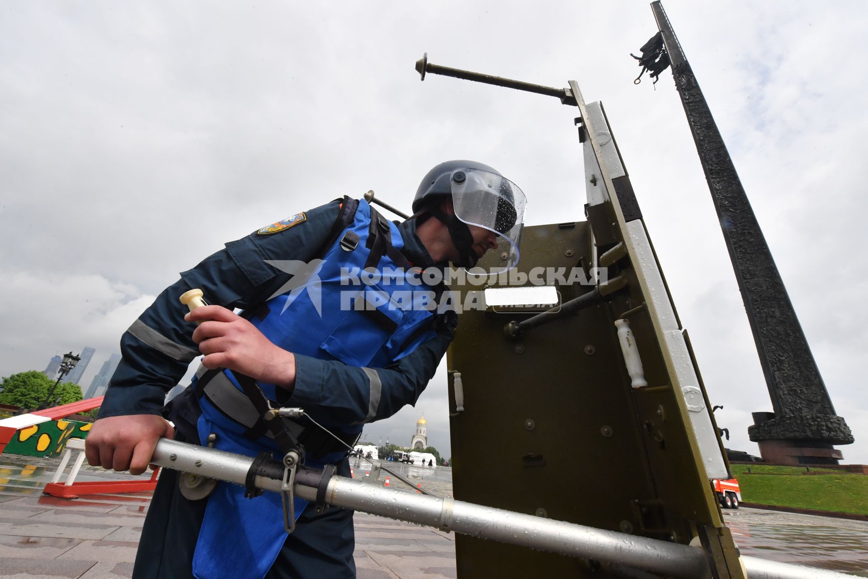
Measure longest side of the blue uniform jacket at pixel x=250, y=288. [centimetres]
62.7

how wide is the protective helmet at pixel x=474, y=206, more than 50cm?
no

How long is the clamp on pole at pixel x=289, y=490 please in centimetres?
13.6

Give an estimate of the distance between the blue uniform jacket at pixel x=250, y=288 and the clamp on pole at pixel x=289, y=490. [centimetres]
39.3

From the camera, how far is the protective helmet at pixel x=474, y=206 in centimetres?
121.8

